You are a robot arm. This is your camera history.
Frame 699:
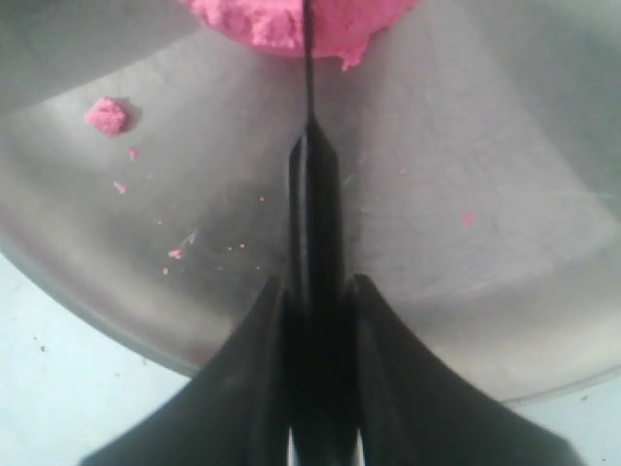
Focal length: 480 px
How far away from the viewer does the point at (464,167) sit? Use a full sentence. In camera coordinates, the point at (464,167) has a depth of 13.0 cm.
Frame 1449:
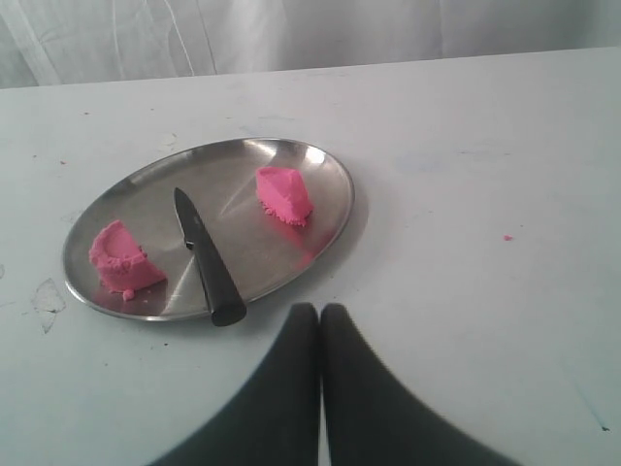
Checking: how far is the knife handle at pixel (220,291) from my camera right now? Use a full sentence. The z-distance from the camera to the knife handle at pixel (220,291) is 33.1 cm.
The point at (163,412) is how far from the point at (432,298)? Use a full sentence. The 3D distance between the point at (432,298) and the point at (163,412) comes to 18.7 cm.
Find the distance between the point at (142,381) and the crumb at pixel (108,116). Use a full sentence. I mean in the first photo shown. The vector from the point at (142,381) to the crumb at pixel (108,116) has a length of 8.0 cm.
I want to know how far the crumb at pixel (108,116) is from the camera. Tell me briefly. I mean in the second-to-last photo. The depth of the crumb at pixel (108,116) is 13.0 cm.
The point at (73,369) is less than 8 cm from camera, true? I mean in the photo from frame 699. No.
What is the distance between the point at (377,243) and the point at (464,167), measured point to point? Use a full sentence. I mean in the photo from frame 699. A string stretched from the point at (377,243) to the point at (464,167) would measure 3.1 cm.
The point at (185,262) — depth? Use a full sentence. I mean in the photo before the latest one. Along the camera's viewing axis, the point at (185,262) is 13.4 cm out.
